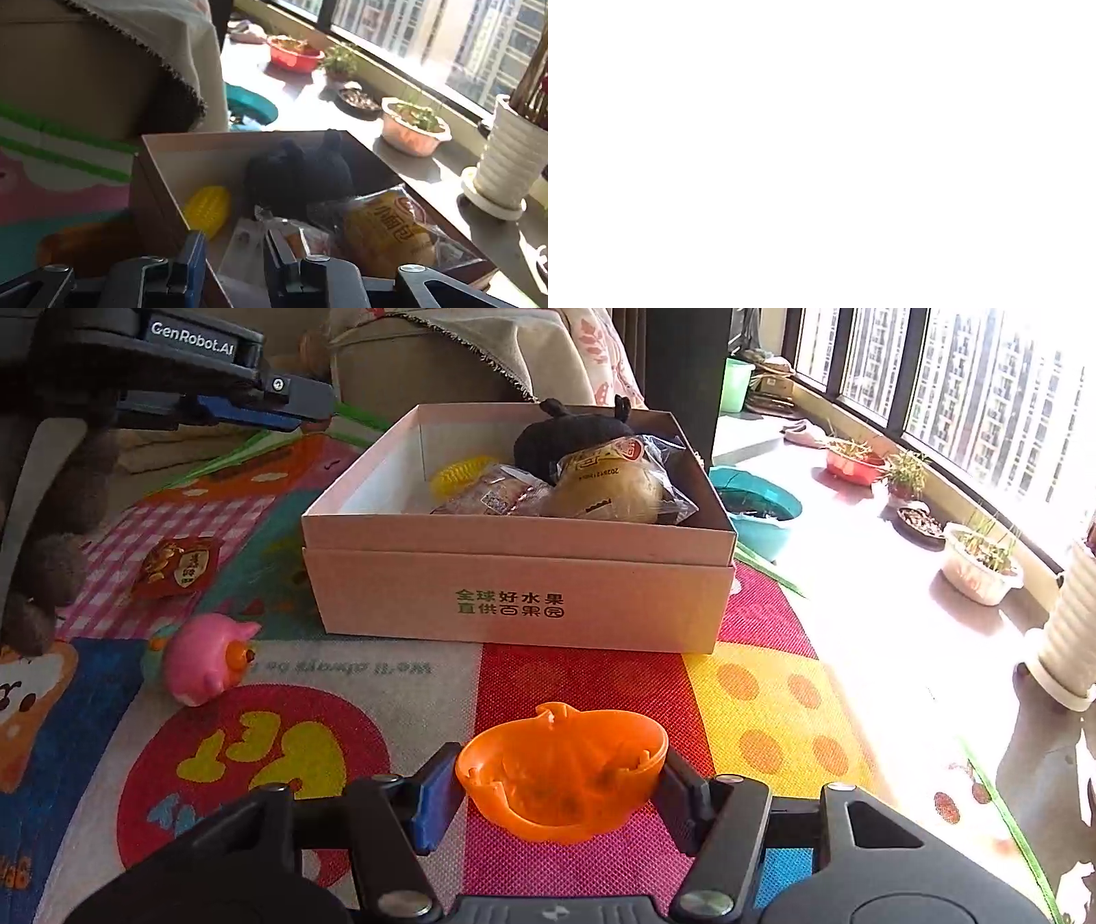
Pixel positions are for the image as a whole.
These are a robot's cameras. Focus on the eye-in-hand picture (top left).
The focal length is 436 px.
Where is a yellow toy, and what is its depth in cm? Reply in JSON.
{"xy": [210, 210], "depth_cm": 31.3}
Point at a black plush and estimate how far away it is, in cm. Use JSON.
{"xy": [298, 167], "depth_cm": 32.2}
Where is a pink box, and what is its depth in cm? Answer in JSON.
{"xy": [174, 210], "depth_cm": 24.7}
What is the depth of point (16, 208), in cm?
30.0
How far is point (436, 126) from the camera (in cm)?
189.0
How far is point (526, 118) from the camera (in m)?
1.351
